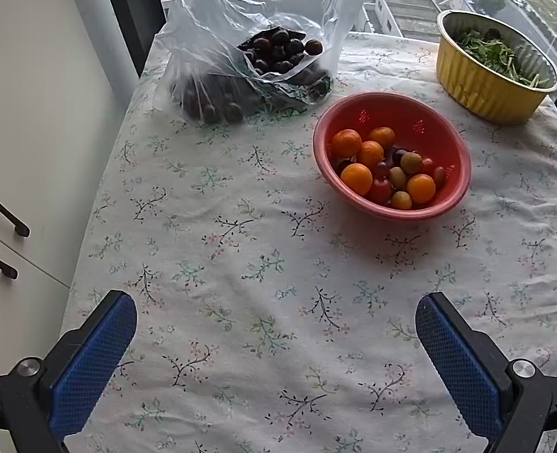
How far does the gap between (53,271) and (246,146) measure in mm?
359

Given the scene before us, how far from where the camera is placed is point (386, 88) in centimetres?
50.5

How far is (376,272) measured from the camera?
0.370 metres

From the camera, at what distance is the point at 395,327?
339 mm

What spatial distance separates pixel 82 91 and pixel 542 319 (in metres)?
0.784

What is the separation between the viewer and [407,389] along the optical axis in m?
0.304

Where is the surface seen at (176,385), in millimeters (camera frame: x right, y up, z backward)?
(-105, -167, -316)

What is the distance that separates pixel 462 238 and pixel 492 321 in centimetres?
11.1

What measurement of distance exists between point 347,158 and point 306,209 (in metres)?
0.081

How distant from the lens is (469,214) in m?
0.391

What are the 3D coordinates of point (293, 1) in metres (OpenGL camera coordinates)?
(0.024, 0.336, -0.431)

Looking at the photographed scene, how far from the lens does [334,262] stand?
378 millimetres

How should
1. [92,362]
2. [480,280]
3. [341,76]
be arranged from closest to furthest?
1. [92,362]
2. [480,280]
3. [341,76]

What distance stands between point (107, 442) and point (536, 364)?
0.492m

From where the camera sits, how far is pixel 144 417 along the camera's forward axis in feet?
0.980

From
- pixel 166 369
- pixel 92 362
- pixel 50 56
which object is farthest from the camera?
pixel 50 56

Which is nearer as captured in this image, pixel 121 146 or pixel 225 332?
pixel 225 332

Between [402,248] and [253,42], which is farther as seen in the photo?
[253,42]

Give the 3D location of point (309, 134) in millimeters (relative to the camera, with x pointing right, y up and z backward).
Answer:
(44, 129, -464)

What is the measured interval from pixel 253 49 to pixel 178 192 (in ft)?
0.866

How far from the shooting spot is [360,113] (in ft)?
1.417

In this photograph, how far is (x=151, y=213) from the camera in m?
0.413

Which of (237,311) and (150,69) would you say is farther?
(150,69)
